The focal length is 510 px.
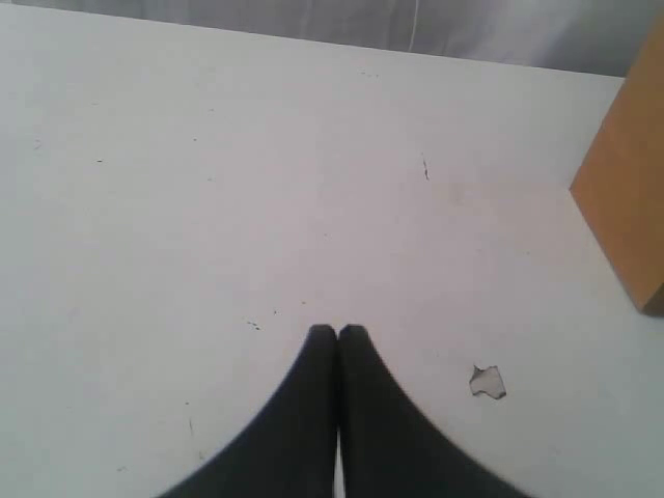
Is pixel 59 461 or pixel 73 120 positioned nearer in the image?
pixel 59 461

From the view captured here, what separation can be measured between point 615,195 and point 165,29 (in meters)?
0.542

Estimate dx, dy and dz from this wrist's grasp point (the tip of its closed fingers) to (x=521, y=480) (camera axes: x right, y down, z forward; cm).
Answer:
(9.0, 9.0, 12.7)

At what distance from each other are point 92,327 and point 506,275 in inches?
10.47

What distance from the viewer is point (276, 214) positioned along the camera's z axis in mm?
383

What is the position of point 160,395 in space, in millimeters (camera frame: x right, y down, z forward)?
(-87, 87, 263)

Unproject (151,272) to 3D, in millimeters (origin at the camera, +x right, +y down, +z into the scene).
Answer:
(-113, 29, 326)

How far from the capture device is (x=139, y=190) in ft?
1.278

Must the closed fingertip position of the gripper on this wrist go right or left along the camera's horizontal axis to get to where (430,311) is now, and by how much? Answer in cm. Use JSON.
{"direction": "right", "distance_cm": 6.2}

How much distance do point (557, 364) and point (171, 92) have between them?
42.1 centimetres

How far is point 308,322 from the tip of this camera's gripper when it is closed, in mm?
190

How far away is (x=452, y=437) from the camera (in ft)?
0.855

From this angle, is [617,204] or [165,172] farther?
[165,172]

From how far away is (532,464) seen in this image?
25.4 cm

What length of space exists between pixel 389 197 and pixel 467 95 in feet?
0.747

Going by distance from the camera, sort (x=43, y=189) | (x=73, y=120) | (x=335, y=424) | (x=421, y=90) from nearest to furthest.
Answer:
1. (x=335, y=424)
2. (x=43, y=189)
3. (x=73, y=120)
4. (x=421, y=90)

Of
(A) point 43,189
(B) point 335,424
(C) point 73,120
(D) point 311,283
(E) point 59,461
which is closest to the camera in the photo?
(B) point 335,424

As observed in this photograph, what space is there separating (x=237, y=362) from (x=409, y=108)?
1.150ft

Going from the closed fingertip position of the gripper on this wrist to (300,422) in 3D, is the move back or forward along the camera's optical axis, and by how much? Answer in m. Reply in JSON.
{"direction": "back", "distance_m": 0.043}

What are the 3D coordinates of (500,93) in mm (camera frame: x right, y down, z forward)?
(194, -150, 584)

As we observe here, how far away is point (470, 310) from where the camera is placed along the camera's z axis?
0.328 m

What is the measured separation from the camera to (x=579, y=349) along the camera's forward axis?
31.2cm

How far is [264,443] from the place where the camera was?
0.071 meters

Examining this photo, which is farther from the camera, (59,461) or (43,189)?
(43,189)

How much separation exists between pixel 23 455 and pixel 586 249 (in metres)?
0.375

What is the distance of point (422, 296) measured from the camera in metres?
0.333

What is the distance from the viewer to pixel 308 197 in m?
0.403
